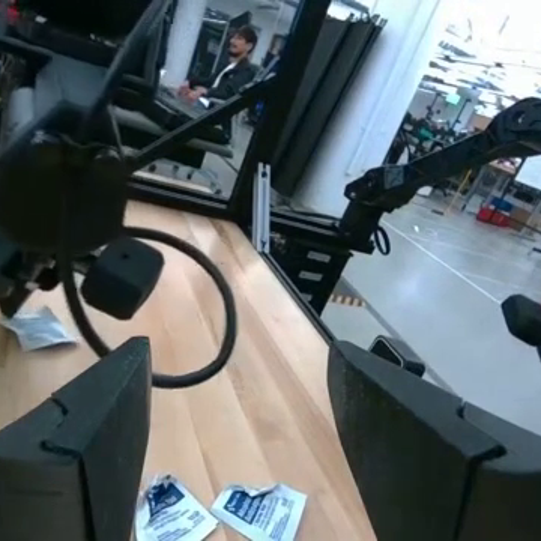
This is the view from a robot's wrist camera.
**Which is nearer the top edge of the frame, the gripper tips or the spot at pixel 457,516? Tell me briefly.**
The gripper tips are nearer the top of the frame than the spot at pixel 457,516.

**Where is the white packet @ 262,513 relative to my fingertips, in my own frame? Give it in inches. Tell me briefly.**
1.0 in to the right, 7.1 in down and 5.1 in forward to reach the white packet @ 262,513.

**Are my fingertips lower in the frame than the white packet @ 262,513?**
No.

